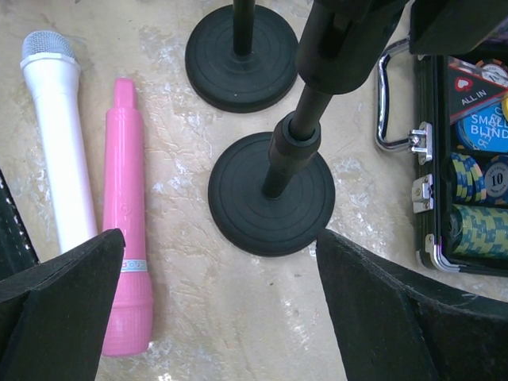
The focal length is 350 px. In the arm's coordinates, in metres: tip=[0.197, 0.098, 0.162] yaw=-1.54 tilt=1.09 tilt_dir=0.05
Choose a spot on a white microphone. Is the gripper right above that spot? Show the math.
White microphone: pixel (50, 67)
Spot straight below the gripper: (224, 274)
Offset right in the image ~ -0.148 m
Offset up in the image ~ 0.170 m
Image right, in the arm's axes = (cos(yaw), sin(yaw)) = (cos(-1.54), sin(-1.54)) = (0.031, -1.000)
Image up, in the arm's axes = (-sin(yaw), cos(yaw)) = (1.000, 0.031)
Move = offset right * image right + offset up * image up = -0.148 * (0.031, -1.000) + 0.170 * (1.000, 0.031) = (0.165, 0.153) m
Goal = tip + move = (0.197, 0.098) + (0.165, 0.153) = (0.362, 0.251) m
Length of the move = sqrt(0.165**2 + 0.153**2) = 0.225 m
Lined up (within 0.02 m)? 0.225 >= 0.02, so no
